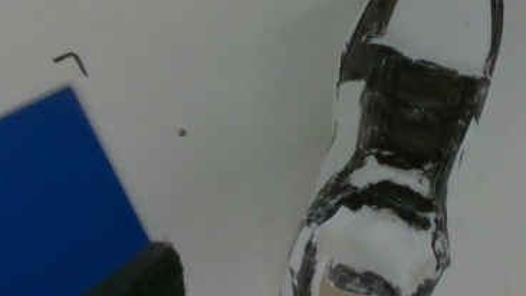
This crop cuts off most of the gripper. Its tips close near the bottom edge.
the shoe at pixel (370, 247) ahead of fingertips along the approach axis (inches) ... 3
